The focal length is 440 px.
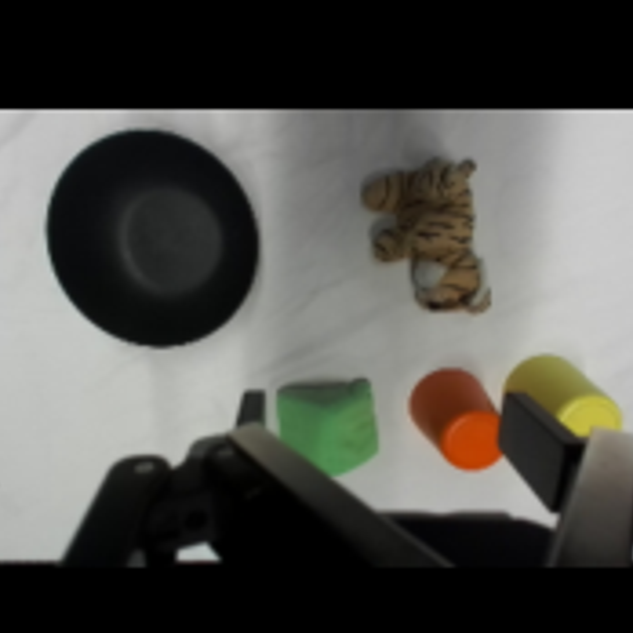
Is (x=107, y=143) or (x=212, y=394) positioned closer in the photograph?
(x=107, y=143)

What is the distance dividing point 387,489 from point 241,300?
272 millimetres

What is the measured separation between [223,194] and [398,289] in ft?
0.620

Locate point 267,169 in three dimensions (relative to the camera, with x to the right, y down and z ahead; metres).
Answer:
(-0.046, -0.136, 0.415)

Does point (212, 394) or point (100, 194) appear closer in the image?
point (100, 194)

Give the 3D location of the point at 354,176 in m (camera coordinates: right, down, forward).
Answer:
(0.035, -0.130, 0.419)

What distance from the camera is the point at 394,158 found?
418 millimetres

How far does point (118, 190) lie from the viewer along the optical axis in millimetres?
403

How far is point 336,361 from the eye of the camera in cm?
45.3

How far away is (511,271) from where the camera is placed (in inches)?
17.34

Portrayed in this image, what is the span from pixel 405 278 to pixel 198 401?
0.249m

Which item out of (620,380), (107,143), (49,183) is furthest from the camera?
(620,380)

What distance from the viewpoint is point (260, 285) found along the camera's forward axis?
435 mm

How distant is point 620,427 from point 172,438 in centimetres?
42.5

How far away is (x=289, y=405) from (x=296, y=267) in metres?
0.138

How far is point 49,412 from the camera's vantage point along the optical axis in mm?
454

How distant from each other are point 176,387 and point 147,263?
0.428ft

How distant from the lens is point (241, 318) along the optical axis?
0.441m

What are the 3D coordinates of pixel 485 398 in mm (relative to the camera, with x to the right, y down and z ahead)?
(157, 77, 414)

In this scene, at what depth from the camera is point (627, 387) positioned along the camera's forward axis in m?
0.467

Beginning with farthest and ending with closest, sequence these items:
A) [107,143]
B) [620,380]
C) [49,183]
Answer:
[620,380] > [49,183] > [107,143]

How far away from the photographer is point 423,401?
434 millimetres

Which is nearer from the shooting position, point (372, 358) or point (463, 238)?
point (463, 238)
